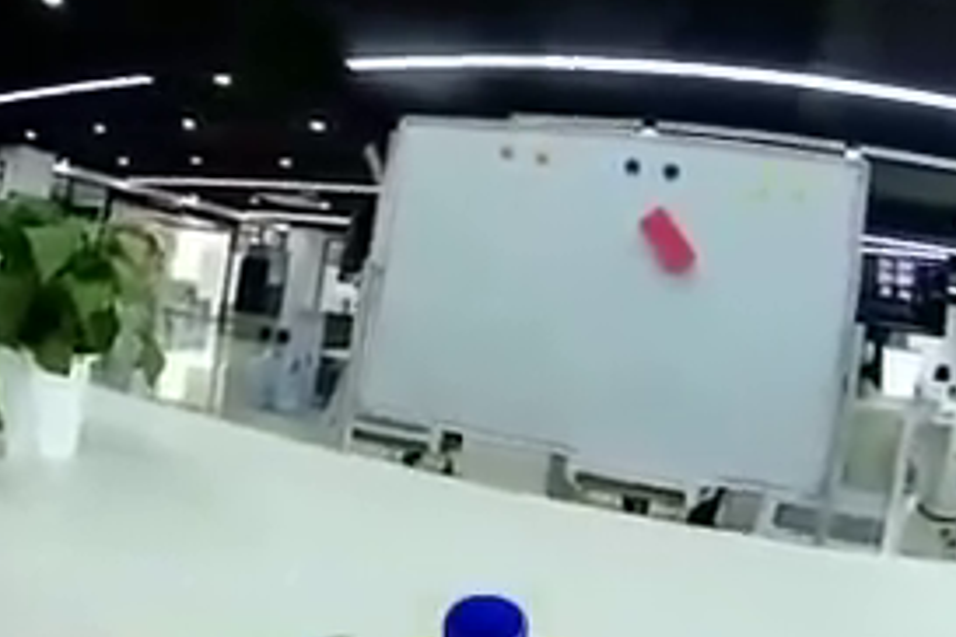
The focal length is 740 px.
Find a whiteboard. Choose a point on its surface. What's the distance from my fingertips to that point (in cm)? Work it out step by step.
Where the fingertips would meet: at (520, 627), depth: about 12.8 cm
Whiteboard: at (527, 316), depth: about 134.9 cm
Ahead = object depth - fingertip depth = 134.9 - 12.8 = 122.1 cm
Right of the fingertips: about 11.2 cm
Down from the fingertips: about -7.2 cm
Straight-line distance = sqrt(ahead^2 + right^2 + down^2) = sqrt(122.1^2 + 11.2^2 + (-7.2)^2) = 122.8 cm
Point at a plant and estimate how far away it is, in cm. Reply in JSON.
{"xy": [29, 274], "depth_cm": 66.6}
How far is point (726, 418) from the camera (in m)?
1.206
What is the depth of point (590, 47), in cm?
394.1
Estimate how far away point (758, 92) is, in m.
4.143
